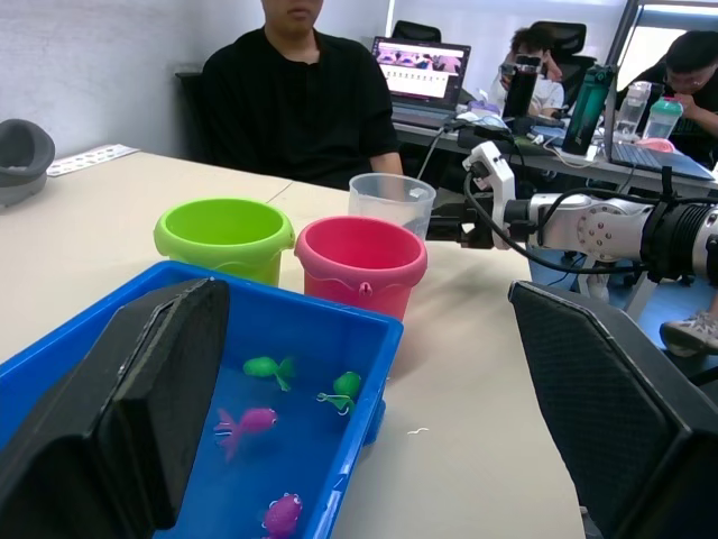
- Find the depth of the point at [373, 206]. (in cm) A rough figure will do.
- 45 centimetres from the camera.
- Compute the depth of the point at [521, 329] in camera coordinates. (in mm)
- Around 95 millimetres.
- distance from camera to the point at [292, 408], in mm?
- Close to 312 millimetres.
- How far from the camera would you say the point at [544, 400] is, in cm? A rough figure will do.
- It's 8 centimetres away.
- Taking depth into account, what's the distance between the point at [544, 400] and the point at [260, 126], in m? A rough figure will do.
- About 1.01 metres.
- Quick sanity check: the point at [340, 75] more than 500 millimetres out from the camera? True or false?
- true
